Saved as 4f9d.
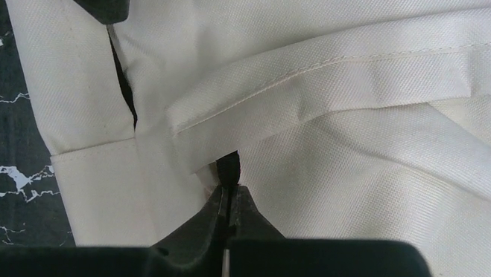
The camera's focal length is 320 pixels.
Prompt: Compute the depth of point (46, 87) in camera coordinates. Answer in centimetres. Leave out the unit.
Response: 16.2

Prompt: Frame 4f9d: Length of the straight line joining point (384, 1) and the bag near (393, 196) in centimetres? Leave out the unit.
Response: 8.8

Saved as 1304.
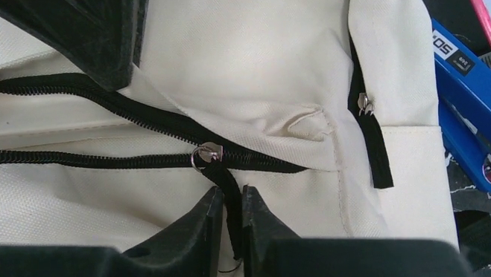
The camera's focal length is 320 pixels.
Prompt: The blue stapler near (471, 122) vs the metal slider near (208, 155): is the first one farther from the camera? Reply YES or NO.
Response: YES

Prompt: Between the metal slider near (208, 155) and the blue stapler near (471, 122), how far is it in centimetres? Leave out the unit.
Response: 18.8

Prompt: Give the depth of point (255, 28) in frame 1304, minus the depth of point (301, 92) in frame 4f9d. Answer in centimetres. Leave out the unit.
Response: 5.3

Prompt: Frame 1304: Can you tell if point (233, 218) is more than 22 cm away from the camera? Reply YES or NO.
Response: NO

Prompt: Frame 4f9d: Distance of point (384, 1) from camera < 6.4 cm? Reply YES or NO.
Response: NO

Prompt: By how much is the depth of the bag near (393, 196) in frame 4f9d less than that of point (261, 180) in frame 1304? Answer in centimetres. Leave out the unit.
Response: 2.3

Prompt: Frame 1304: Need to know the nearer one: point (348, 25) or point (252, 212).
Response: point (252, 212)

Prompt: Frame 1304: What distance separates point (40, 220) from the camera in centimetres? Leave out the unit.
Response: 12.7

